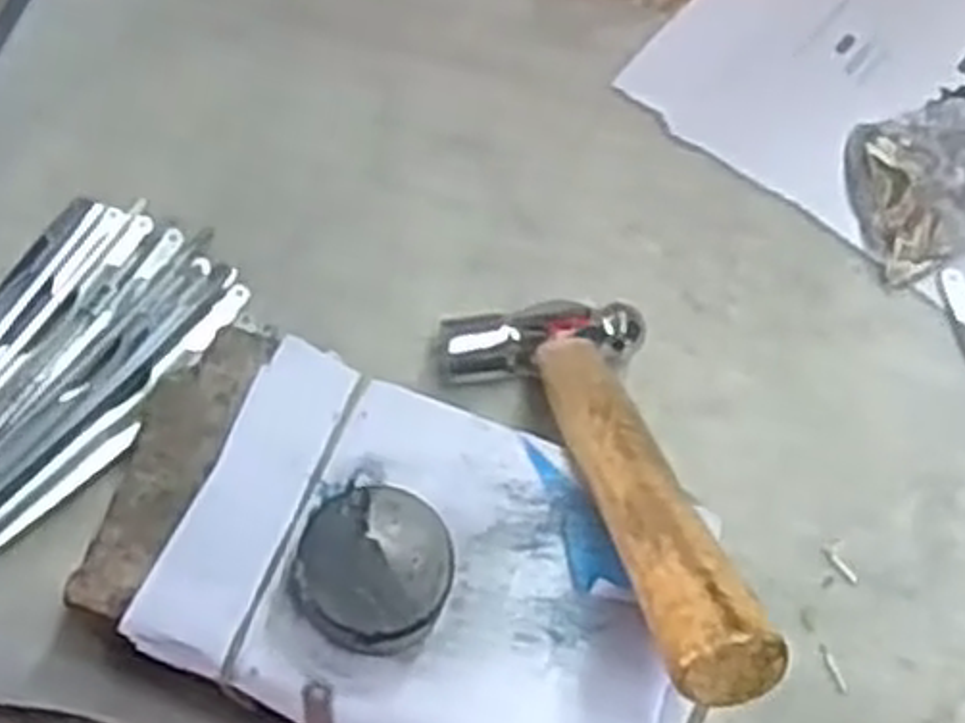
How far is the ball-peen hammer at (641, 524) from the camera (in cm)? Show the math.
Edge pixels: (479, 313), (770, 691)
Actual size parallel to the image plane ~ 12.4 cm
Size in pixels = sqrt((770 - 479)**2 + (691 - 313)**2) = 477 px
Focal length ~ 1340 px
Depth = focal length * actual size / size in pixels = 1340 * 12.4 / 477 = 34.8 cm
